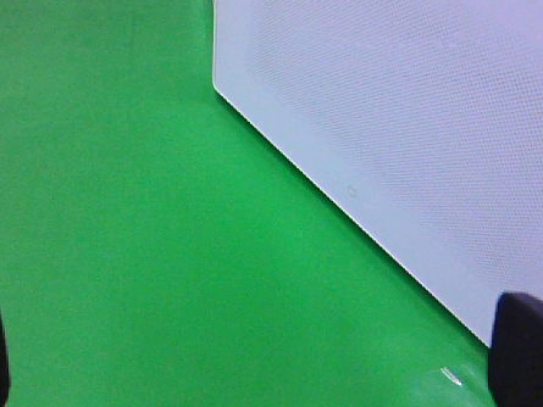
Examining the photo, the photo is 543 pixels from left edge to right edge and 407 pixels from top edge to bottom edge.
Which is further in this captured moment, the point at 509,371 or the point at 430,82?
the point at 430,82

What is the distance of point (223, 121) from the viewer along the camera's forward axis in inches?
19.47

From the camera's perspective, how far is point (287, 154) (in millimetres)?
454

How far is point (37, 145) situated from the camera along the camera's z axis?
46.2 cm

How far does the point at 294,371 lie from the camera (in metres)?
0.365

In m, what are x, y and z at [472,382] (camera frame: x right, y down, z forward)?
(0.120, 0.107, 0.371)

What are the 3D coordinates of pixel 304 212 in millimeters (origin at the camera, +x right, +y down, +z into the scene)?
(24, 7, 441)

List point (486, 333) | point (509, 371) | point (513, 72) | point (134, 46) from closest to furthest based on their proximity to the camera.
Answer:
point (509, 371), point (513, 72), point (486, 333), point (134, 46)

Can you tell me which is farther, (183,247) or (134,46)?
(134,46)

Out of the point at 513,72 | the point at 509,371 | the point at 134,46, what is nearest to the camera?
the point at 509,371

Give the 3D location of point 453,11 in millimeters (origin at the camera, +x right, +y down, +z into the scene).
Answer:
(84, -89, 279)

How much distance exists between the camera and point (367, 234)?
43.5 cm

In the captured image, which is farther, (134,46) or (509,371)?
(134,46)

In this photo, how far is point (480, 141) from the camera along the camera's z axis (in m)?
0.303

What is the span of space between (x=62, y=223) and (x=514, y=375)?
1.172 feet

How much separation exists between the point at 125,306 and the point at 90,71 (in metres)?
0.239

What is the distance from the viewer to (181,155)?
46.8cm

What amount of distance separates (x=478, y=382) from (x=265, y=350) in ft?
0.423

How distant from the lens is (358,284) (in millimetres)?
406

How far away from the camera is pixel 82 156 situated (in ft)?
1.505

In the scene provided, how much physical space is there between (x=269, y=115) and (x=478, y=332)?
0.677ft

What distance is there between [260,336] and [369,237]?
11.2 centimetres

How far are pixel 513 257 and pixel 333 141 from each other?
13.4 centimetres
